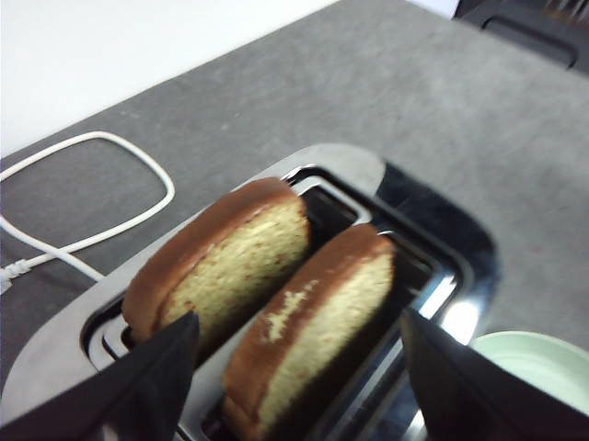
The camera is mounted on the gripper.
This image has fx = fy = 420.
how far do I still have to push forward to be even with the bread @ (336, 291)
Roughly 45 mm
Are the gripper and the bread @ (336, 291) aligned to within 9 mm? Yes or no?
No
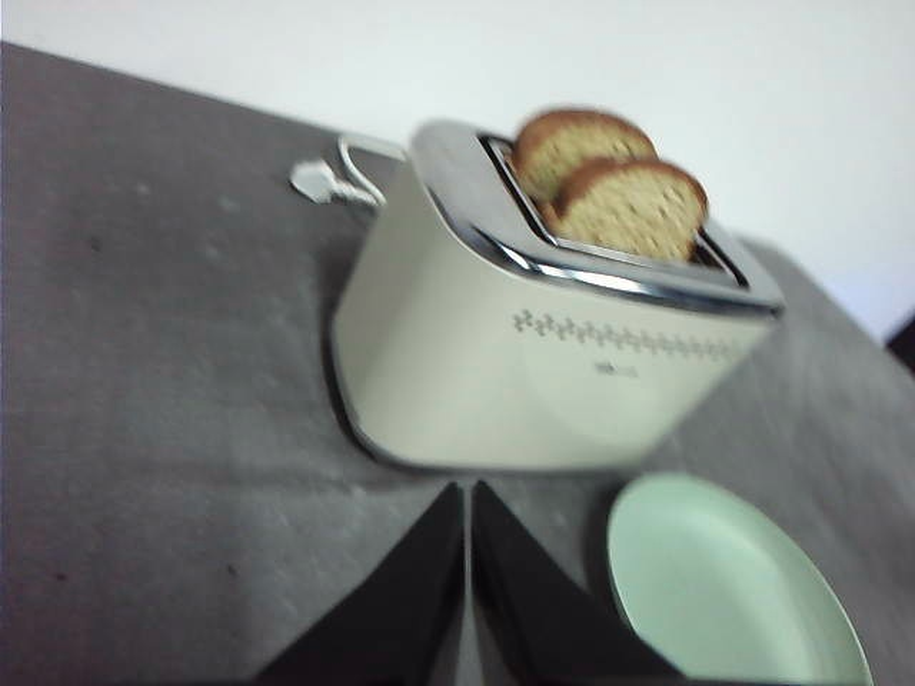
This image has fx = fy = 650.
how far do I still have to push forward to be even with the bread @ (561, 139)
Roughly 298 mm
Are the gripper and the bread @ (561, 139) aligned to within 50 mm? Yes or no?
No
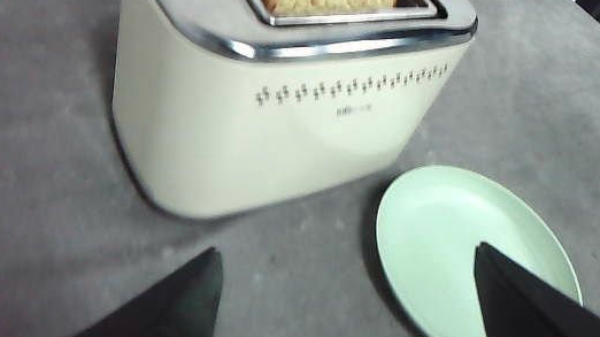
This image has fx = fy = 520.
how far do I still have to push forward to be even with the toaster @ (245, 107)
Roughly 198 mm
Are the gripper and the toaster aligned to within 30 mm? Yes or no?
No
